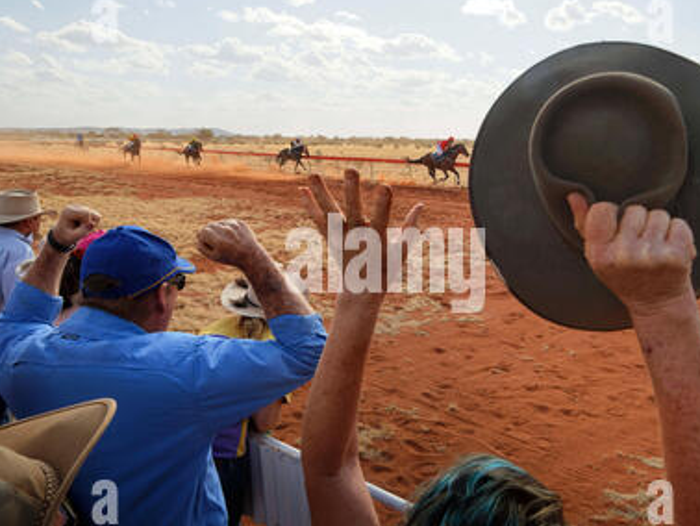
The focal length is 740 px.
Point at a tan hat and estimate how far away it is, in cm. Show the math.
Pixel: (249, 297)
Opposite edges: (223, 302), (304, 286)
Size in pixels = sqrt((304 - 223)**2 + (302 - 286)**2) = 83 px
Physical size ~ 26.1 cm
Distance = focal length * physical size / size in pixels = 740 * 26.1 / 83 = 232.7 cm
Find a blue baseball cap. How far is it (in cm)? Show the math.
Pixel: (132, 262)
Opposite edges: (80, 267), (191, 263)
Size in pixels = sqrt((191 - 80)**2 + (267 - 263)**2) = 111 px
Physical size ~ 23.4 cm
Distance = focal length * physical size / size in pixels = 740 * 23.4 / 111 = 156.0 cm
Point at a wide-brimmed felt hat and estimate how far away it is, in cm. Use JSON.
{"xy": [615, 162], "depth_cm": 97.6}
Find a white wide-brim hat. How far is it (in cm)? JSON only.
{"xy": [13, 208], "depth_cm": 292.4}
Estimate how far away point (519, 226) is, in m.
1.07
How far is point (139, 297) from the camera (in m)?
1.56
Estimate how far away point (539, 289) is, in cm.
108.3
